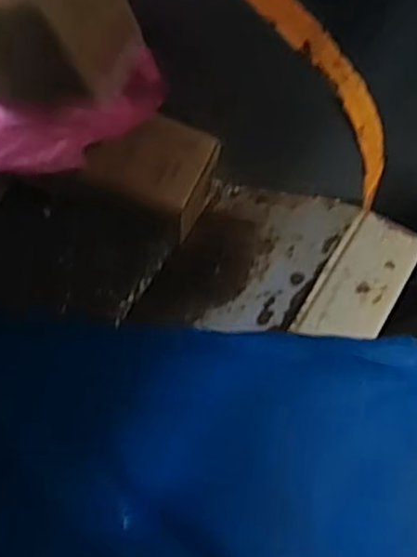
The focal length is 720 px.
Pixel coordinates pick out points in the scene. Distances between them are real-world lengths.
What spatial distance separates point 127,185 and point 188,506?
367 mm

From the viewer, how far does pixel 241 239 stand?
72.9 centimetres

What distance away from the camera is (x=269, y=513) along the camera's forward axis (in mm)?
415

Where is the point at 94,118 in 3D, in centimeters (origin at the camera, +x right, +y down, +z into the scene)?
(-10.0, -14.2, 65.2)

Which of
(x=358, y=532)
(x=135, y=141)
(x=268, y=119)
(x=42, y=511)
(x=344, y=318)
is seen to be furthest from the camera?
(x=268, y=119)

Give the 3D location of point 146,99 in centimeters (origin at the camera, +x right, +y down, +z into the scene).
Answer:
(-5.5, -16.0, 65.1)

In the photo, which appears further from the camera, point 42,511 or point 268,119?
point 268,119

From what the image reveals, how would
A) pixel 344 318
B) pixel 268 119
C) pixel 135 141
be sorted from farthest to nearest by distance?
pixel 268 119 > pixel 135 141 > pixel 344 318

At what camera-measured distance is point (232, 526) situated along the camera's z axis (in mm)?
416

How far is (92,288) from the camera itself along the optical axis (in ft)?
2.49

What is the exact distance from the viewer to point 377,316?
24.82 inches

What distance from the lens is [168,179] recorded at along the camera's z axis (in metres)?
0.71

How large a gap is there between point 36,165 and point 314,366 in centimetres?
33.3

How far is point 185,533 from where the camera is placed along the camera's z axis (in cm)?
42.1

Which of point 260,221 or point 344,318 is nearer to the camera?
point 344,318

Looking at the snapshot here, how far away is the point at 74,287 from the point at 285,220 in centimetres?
22.7

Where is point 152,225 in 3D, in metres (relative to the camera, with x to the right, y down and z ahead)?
(-0.058, -0.056, 0.770)

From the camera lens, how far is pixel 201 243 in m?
0.76

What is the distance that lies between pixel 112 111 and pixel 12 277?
21.9 cm

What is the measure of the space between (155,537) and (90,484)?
0.170 feet

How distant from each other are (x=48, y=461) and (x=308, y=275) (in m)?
0.30

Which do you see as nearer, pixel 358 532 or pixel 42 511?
pixel 358 532
